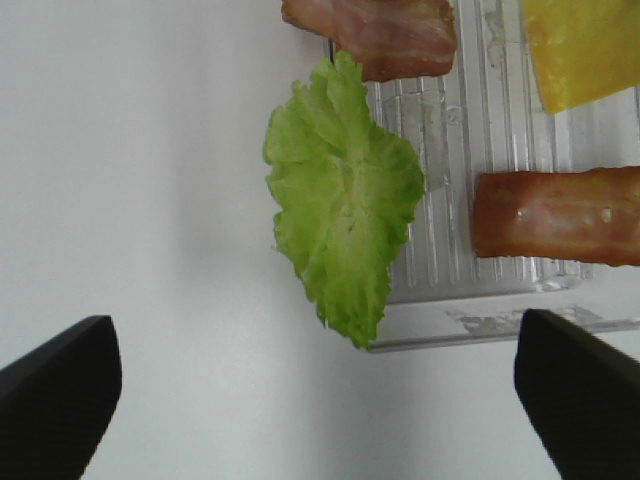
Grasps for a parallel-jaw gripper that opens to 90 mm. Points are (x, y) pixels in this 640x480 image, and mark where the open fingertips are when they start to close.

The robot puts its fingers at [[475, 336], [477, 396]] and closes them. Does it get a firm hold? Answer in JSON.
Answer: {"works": false, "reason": "finger_hits_object"}

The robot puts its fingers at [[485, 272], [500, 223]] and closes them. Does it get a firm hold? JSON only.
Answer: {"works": false, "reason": "misses"}

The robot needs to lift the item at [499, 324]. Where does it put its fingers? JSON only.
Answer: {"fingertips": [[475, 287], [475, 348]]}

